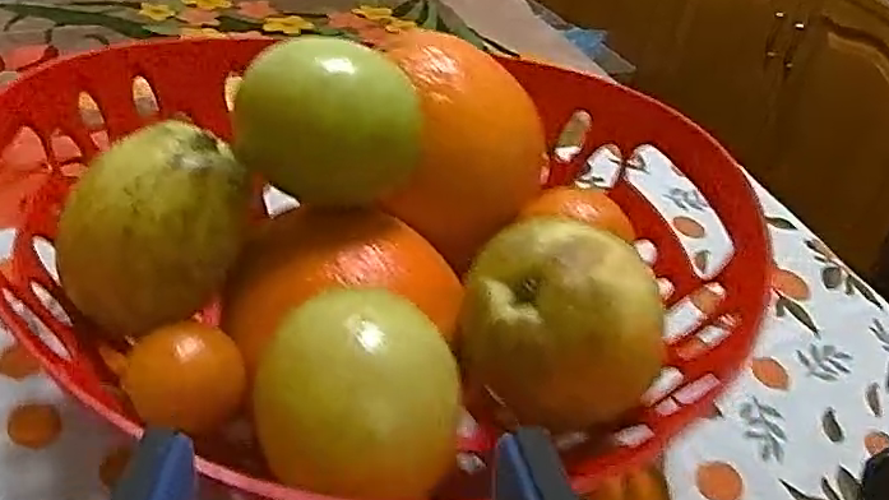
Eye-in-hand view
Query: If the blotched apple seen at (563, 323) slides right in the image, does the sideways gap between it and the tangerine seen at (184, 376) get smaller?
Result: no
Query: Suppose something hits the green apple seen at (327, 121) on the side opposite the tangerine seen at (184, 376). Does the green apple seen at (327, 121) move left or right in the image?
Result: left
Query: Moving the speckled pear seen at (152, 227) away from the photo's centre by pushing: which side is the pusher on, right or left?
Result: right
Query: To push the large orange seen at (477, 151) away from the green apple seen at (327, 121), which side of the large orange seen at (477, 151) does my hand go on, left or right, from the camera's view?
Result: left
